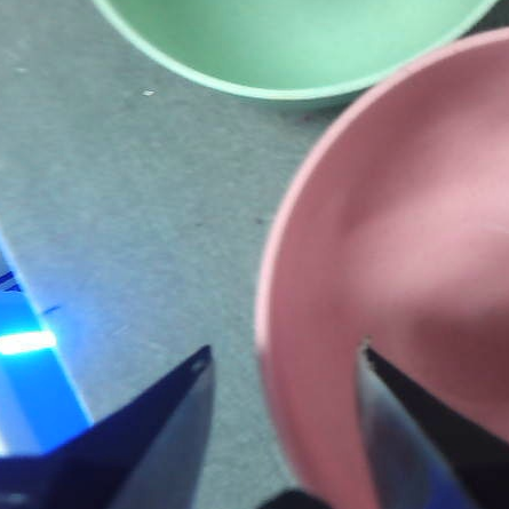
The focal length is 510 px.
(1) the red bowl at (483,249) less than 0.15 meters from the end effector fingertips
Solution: Yes.
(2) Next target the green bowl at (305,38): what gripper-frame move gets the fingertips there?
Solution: 0.008 meters to the right / 0.080 meters up / 0.111 meters forward.
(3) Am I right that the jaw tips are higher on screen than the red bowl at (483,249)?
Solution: No.
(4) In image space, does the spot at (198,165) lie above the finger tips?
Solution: Yes.
